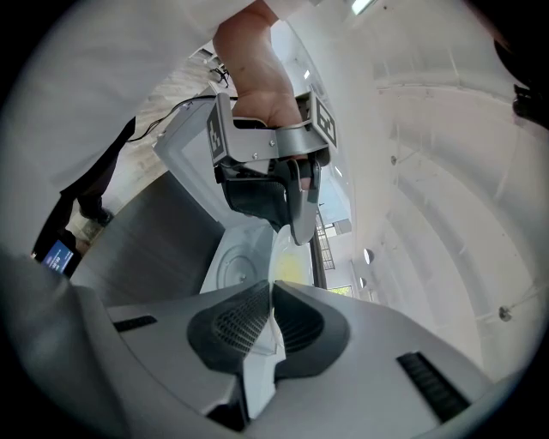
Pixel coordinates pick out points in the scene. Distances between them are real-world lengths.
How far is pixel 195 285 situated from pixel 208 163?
1.131 feet

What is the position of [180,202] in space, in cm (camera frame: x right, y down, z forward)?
(-27.7, -5.0, 34.0)

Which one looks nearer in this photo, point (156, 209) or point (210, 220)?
point (156, 209)

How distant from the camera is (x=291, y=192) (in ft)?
0.47

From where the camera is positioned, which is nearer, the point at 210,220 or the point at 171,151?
the point at 171,151

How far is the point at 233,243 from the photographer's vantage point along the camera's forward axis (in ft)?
1.46

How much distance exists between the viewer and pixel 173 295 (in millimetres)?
248

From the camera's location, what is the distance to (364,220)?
3920mm

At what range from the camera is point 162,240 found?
0.27m

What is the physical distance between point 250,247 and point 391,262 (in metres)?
5.24

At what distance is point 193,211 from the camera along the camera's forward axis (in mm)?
376

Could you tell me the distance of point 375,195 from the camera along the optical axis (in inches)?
130.52

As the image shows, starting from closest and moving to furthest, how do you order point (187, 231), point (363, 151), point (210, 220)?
point (187, 231)
point (210, 220)
point (363, 151)

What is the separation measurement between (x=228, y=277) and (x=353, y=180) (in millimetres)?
3972

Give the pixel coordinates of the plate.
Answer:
(283, 258)

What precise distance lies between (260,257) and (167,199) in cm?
42.0

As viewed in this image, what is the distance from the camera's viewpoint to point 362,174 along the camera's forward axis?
3082 mm

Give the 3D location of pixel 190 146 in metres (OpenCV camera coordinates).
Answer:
(-0.222, -0.196, 0.286)
